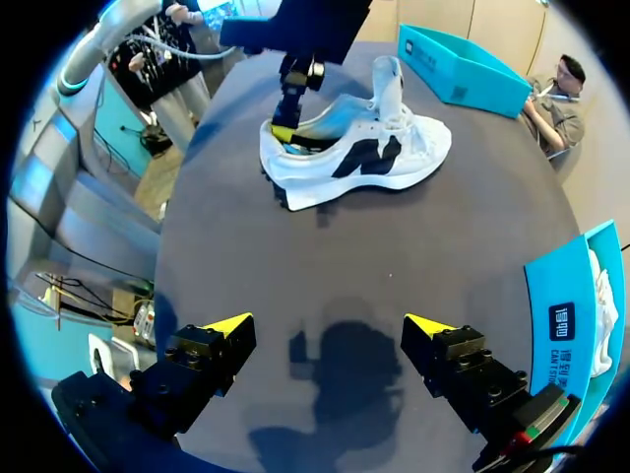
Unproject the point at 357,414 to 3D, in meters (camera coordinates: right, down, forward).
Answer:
(0.036, 0.216, 0.193)

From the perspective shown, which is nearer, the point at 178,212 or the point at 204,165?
the point at 178,212

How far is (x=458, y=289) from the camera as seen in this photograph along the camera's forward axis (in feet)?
0.769

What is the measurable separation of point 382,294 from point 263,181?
0.251 meters

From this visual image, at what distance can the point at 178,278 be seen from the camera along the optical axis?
0.276 m

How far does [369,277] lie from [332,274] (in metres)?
0.047

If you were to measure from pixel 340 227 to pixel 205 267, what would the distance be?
215 millimetres

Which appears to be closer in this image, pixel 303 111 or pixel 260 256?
pixel 260 256

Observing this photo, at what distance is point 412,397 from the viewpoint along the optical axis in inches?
7.61

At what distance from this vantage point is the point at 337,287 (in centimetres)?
25.3

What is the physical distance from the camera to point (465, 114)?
13.80 inches

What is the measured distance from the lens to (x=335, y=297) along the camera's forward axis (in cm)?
24.9

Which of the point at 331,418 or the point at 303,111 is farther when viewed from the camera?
the point at 303,111

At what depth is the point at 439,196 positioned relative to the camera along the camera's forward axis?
0.925 feet

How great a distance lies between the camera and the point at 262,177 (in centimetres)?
32.3

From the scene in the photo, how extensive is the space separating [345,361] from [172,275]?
1.003 ft

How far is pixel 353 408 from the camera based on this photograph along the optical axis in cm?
19.7

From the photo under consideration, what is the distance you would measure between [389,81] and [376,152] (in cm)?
9.5

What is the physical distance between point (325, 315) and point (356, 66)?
0.659m

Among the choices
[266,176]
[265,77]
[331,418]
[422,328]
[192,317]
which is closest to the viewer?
[422,328]

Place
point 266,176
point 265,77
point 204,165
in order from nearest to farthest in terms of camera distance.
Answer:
1. point 266,176
2. point 204,165
3. point 265,77

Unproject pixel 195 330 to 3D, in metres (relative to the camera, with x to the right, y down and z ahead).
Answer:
(-0.059, 0.039, 0.072)

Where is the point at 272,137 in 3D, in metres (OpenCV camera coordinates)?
(-0.063, -0.116, 0.203)
